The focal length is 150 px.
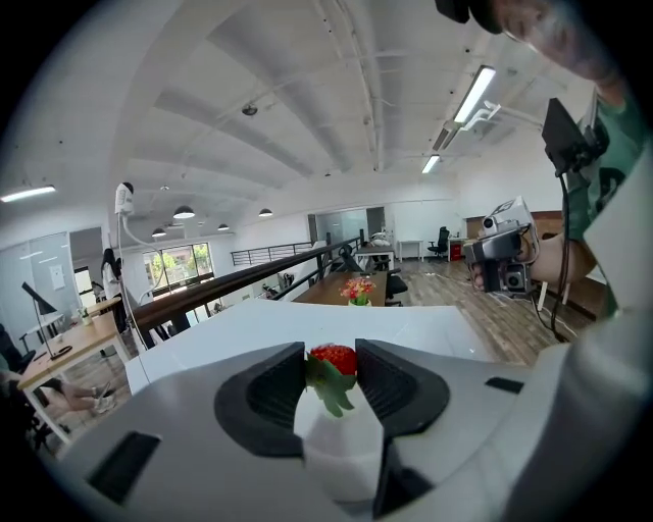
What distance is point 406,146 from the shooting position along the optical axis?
127.45 inches

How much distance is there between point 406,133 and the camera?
8.827 feet

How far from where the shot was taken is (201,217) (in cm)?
528.7

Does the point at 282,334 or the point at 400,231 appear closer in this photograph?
the point at 282,334

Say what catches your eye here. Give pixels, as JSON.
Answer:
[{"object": "strawberry", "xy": [335, 359]}]

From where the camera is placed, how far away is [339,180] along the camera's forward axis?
17.780 feet

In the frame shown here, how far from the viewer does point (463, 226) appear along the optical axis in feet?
14.020

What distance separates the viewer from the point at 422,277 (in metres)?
3.227

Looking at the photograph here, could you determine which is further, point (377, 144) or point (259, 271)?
point (377, 144)

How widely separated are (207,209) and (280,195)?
3321mm

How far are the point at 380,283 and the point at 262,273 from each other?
2.880 feet

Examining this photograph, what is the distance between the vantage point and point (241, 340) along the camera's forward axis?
21.3cm

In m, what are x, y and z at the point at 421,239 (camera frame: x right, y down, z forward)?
(3.235, -0.880, 4.925)

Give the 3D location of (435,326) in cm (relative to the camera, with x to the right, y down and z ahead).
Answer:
(14.9, 8.9, 18.5)

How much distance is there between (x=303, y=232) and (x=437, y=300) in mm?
5069

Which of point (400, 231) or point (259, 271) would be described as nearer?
point (259, 271)

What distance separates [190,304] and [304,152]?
4792mm

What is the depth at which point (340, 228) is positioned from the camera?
21.061ft
